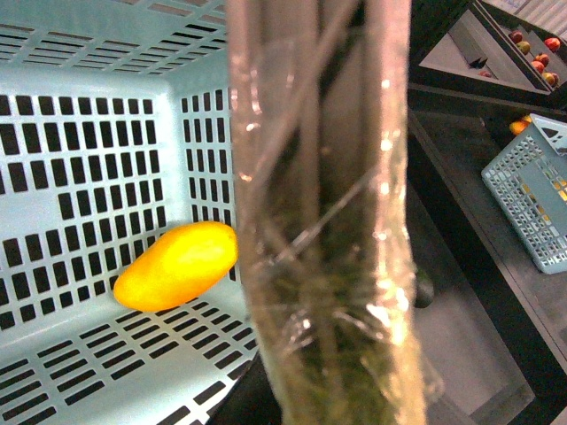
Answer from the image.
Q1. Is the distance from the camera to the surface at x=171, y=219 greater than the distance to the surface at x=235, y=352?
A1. yep

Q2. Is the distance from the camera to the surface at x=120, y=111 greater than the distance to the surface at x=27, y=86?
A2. yep

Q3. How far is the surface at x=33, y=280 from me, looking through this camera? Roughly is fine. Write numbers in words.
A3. eleven inches

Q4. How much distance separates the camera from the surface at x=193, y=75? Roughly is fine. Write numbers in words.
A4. eleven inches

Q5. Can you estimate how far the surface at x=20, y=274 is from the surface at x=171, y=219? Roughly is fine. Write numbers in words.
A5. five inches

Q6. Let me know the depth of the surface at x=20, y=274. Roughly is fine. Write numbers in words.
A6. eleven inches

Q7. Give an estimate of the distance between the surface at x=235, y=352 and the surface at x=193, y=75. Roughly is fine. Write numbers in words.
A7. nine inches

